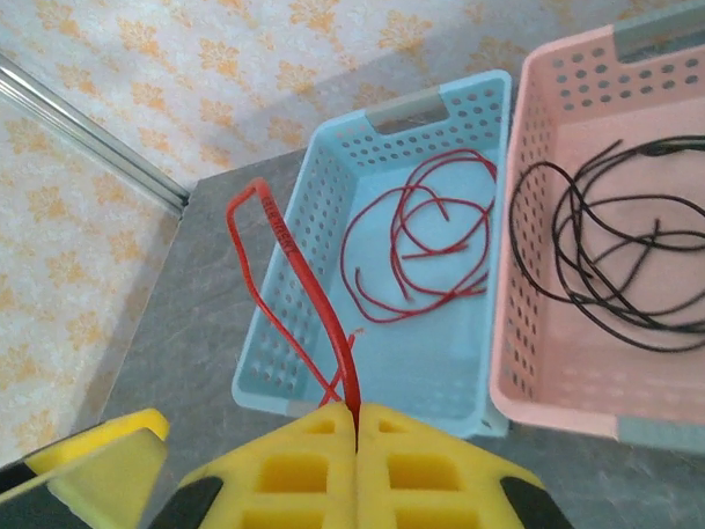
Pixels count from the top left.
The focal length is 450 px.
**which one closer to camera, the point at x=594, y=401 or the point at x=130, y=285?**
the point at x=594, y=401

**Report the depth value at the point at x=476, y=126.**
around 422 mm

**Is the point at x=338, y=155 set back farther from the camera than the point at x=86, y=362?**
no

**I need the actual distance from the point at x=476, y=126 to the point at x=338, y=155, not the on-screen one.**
around 153 mm

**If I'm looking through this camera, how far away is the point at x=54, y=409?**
around 626 mm

